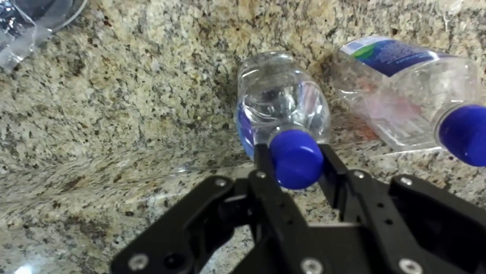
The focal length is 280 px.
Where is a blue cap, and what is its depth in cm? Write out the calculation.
Position in the image: (297, 158)
Edges: (291, 130), (304, 188)
Apparent size = √((304 − 291)² + (188 − 130)²) = 59 px
True size ≈ 3.3 cm
Depth = focal length × true size ÷ apparent size = 280 × 3.3 ÷ 59 = 15.7 cm
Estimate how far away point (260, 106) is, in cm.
18.4
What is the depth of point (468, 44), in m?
0.29
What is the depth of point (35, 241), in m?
0.24
